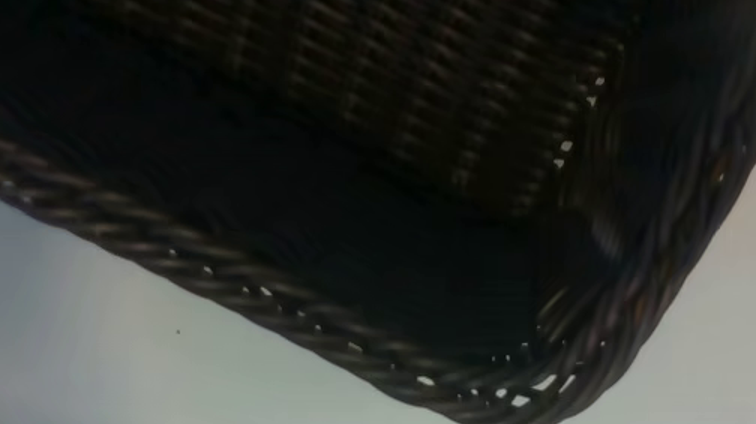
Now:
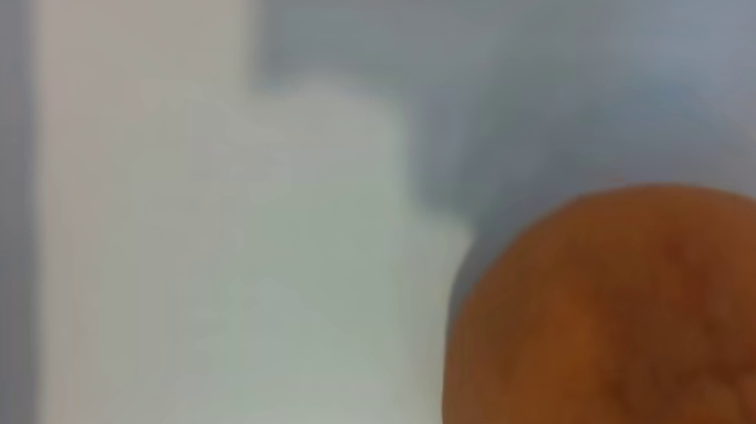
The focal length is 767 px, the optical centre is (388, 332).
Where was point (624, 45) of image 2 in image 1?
out of view
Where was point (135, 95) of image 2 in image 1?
out of view
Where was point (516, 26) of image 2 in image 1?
out of view
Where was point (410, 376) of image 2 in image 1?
out of view
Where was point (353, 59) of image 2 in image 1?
out of view
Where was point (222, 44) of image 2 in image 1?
out of view
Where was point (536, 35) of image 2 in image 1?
out of view
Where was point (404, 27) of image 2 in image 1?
out of view
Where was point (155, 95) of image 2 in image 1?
out of view
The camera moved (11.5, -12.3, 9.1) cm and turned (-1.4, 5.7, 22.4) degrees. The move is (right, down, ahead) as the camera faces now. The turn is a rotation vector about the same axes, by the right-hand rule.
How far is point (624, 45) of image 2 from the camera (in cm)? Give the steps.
Same point in image 1: out of view, so can't triangulate
Estimated depth: about 15.4 cm
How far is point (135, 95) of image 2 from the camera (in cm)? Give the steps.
Same point in image 1: out of view, so can't triangulate
Estimated depth: about 15.7 cm
